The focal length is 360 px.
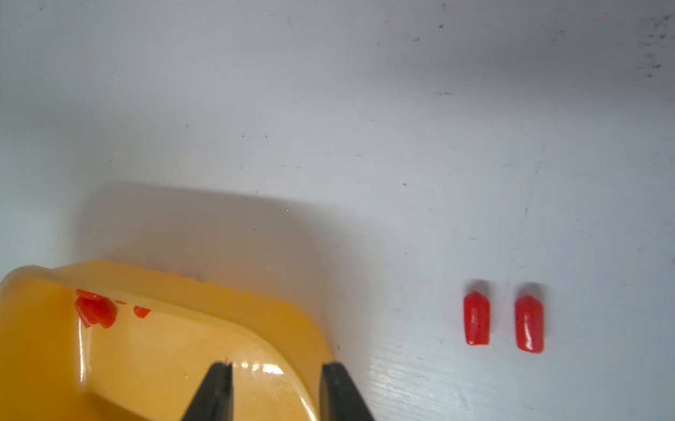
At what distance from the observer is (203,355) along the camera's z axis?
25.2 centimetres

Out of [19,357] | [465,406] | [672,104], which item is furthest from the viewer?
[19,357]

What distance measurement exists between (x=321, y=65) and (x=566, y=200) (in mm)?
137

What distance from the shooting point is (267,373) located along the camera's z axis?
0.24 m

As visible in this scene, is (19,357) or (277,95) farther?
(19,357)

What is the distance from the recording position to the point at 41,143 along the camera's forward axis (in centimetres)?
26.9

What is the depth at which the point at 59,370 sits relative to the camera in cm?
26.7

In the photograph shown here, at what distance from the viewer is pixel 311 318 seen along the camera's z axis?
0.23 metres

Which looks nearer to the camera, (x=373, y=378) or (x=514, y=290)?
(x=514, y=290)

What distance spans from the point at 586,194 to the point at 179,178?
23.0 cm

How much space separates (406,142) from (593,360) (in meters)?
0.13

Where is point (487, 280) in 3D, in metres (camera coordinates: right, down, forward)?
(0.073, 0.032, 0.207)

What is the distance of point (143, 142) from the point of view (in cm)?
24.4

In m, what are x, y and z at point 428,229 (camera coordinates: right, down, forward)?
(0.046, 0.009, 0.209)

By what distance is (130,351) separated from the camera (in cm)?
26.9

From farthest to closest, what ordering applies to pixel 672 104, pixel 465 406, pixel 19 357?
pixel 19 357 > pixel 465 406 > pixel 672 104

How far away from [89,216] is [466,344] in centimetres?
27.9

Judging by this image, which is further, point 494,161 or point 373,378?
point 373,378

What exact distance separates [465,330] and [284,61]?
0.17m

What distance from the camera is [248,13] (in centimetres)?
21.4

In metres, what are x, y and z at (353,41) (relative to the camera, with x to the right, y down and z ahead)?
(0.008, -0.090, 0.203)

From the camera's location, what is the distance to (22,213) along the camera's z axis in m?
0.28
